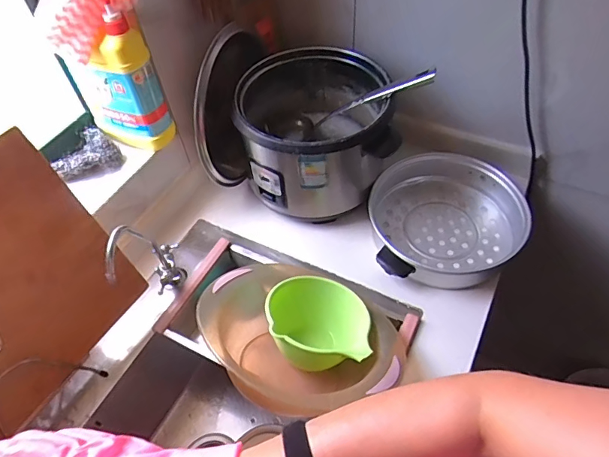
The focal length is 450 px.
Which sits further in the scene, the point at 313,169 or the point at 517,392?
the point at 313,169

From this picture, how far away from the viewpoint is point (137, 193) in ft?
2.59

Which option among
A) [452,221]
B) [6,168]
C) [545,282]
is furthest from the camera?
[545,282]

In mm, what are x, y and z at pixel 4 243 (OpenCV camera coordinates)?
(-363, 18, 540)

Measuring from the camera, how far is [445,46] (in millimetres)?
834

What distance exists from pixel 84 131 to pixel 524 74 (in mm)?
748

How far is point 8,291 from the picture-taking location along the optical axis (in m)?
0.55

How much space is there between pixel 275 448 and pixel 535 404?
0.669 feet

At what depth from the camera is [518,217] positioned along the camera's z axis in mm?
787

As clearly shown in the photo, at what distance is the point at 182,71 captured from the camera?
76.4 cm

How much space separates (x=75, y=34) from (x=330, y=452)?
612mm

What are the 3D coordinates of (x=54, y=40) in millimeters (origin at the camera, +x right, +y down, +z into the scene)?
(-340, -255, 606)

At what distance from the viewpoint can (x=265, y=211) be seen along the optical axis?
87.1 cm

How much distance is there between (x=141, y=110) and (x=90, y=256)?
0.25 metres

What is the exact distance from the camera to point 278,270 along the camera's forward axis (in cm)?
80.4

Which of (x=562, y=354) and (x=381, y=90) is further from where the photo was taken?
(x=562, y=354)

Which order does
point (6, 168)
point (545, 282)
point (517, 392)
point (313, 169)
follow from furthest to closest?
point (545, 282) → point (313, 169) → point (6, 168) → point (517, 392)

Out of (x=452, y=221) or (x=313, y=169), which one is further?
(x=452, y=221)

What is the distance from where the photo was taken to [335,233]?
33.24 inches

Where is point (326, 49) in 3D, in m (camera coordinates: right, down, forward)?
(0.040, -0.325, 0.814)

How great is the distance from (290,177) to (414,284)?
10.95 inches

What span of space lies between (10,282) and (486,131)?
2.701ft

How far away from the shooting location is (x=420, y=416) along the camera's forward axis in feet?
1.13
